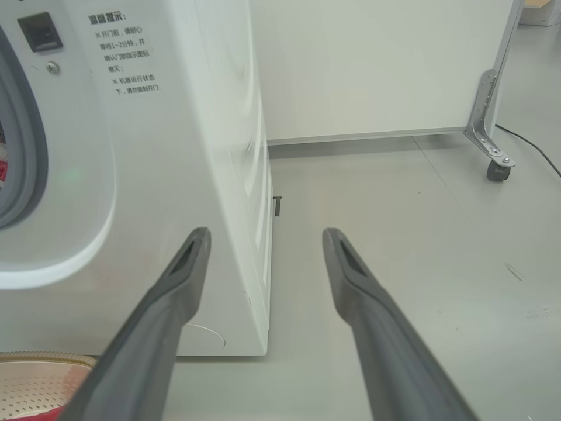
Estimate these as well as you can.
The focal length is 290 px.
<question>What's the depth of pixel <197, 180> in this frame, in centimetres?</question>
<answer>20.5 cm.</answer>
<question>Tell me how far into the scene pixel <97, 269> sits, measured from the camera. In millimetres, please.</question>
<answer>269 mm.</answer>
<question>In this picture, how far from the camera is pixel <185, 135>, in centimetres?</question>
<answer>18.2 cm.</answer>
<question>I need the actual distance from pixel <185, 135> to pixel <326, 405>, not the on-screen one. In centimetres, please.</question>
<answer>37.9 cm.</answer>
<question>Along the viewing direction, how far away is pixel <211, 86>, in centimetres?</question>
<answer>20.2 cm.</answer>
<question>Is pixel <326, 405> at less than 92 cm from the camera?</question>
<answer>Yes.</answer>
